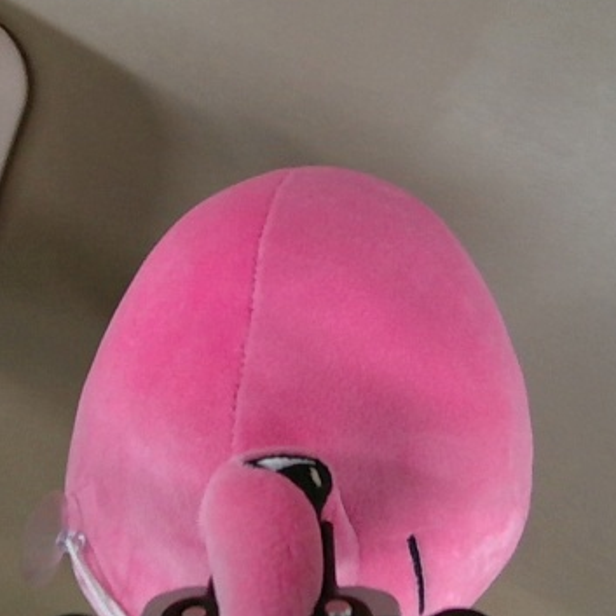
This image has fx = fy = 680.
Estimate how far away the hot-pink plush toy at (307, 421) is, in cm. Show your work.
Physical size ≈ 13.7 cm
Edges: (78, 569), (495, 301)
Size in pixels = √((495 - 78)² + (569 - 301)²) = 496 px
Depth = focal length × physical size / size in pixels = 680 × 13.7 / 496 = 18.8 cm
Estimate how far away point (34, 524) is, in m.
0.56
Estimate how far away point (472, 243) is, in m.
0.42
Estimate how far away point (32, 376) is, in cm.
53.1
